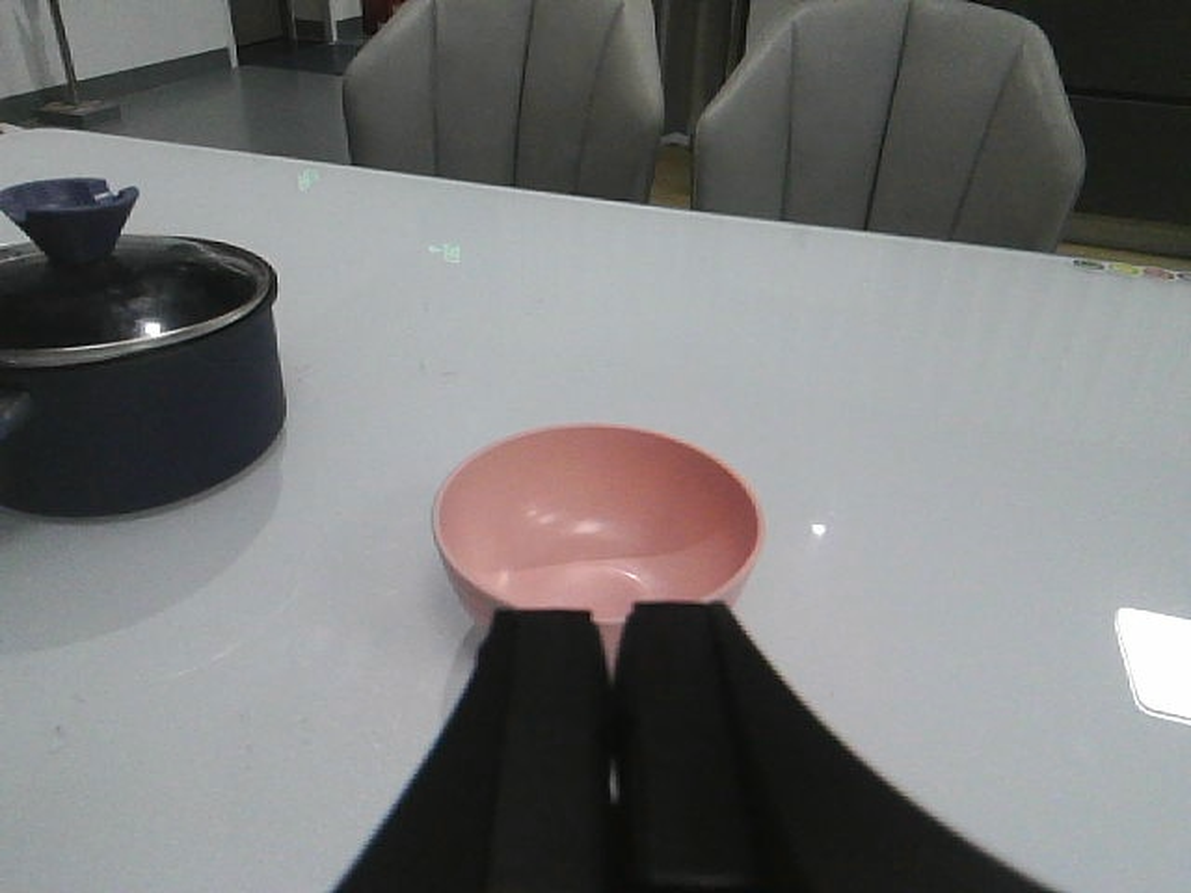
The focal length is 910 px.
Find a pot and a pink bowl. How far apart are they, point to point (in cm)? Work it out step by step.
Pot: at (142, 395), depth: about 42.2 cm
Pink bowl: at (598, 519), depth: about 44.1 cm
Difference across the image: about 21.7 cm
Depth difference = 44.1 - 42.2 = 1.9 cm
Total distance = sqrt(difference across the image^2 + depth difference^2) = sqrt(21.7^2 + 1.9^2) = 21.8 cm
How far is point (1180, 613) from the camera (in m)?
0.430
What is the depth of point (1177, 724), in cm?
37.1
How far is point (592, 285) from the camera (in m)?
0.741
